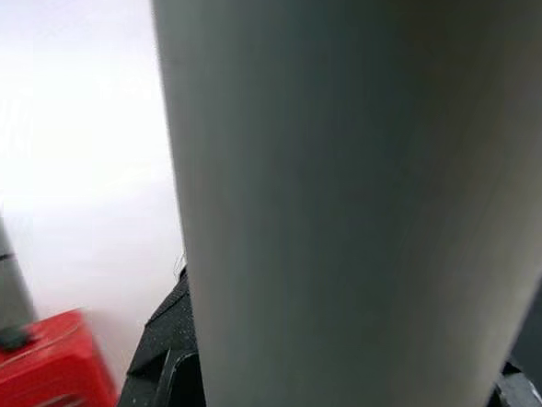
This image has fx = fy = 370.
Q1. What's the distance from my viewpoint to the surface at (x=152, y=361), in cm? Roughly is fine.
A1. Roughly 7 cm.

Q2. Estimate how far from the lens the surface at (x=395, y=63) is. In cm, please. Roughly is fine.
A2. Roughly 5 cm.

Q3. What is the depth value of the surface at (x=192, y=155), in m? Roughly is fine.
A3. Roughly 0.05 m.

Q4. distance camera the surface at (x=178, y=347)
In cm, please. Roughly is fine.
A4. Roughly 7 cm.

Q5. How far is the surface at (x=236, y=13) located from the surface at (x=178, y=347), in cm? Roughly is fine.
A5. Roughly 6 cm.

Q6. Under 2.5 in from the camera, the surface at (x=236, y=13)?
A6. Yes.

